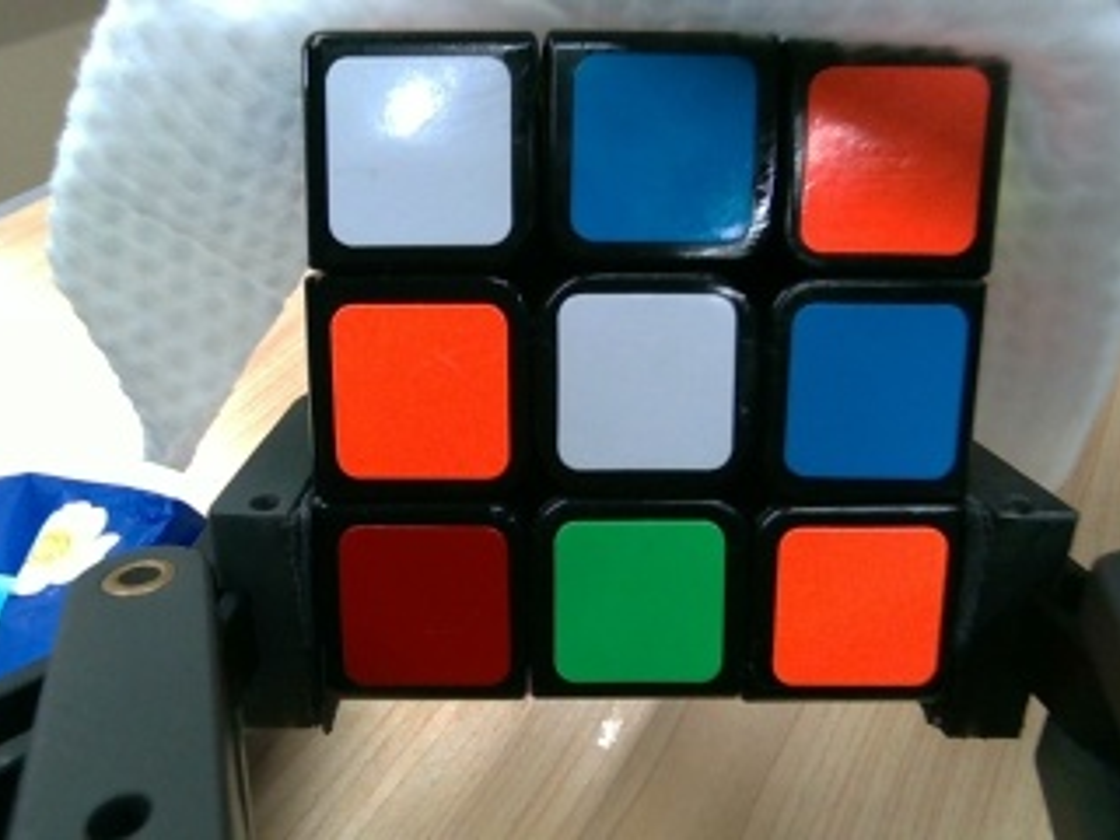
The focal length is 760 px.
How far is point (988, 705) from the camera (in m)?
0.07
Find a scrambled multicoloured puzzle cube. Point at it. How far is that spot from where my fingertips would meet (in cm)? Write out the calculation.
Where the fingertips would meet: at (588, 433), depth ~ 11.2 cm
Scrambled multicoloured puzzle cube: at (652, 225), depth ~ 6.6 cm
Ahead = object depth - fingertip depth = 6.6 - 11.2 = -4.6 cm
Right of the fingertips ~ 0.2 cm
Down from the fingertips ~ -1.9 cm
Distance = sqrt(ahead**2 + right**2 + down**2) = sqrt((-4.6)**2 + 0.2**2 + (-1.9)**2) = 5.0 cm
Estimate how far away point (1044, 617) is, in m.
0.07
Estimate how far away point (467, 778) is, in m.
0.15
